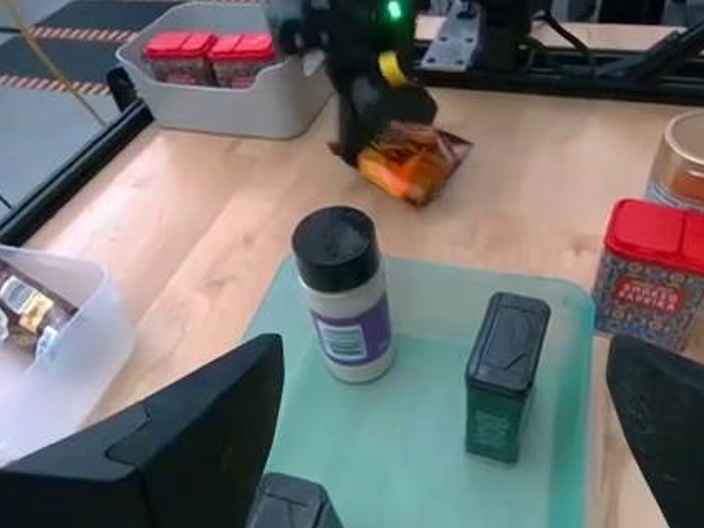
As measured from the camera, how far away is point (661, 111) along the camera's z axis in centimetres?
50.5

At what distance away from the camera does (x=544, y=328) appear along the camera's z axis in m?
0.258

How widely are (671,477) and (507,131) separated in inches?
18.66

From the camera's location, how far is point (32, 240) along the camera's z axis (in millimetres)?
497

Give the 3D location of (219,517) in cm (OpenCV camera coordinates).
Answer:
(-1.9, 3.7, 8.0)

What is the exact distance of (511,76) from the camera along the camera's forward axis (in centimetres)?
55.4

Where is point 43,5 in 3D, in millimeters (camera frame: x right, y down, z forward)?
(-1899, -1602, 3489)

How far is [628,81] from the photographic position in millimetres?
514

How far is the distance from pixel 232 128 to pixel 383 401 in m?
0.348

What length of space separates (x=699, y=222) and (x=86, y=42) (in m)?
3.389

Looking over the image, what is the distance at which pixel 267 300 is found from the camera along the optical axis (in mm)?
316

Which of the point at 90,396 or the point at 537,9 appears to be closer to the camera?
the point at 90,396

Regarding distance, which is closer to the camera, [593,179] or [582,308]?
[582,308]

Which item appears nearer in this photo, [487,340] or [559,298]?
[487,340]

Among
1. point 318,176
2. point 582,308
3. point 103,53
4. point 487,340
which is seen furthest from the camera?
point 103,53

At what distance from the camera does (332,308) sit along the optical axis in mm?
290

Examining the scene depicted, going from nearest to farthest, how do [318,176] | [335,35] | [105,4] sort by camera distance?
1. [335,35]
2. [318,176]
3. [105,4]

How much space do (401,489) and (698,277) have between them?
0.200 metres

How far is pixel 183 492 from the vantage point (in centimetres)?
7.0

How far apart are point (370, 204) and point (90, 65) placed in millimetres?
2840

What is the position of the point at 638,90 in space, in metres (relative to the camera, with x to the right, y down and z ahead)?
(0.287, -0.175, 0.516)

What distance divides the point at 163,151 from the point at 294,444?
0.370 meters

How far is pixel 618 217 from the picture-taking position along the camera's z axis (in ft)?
0.984
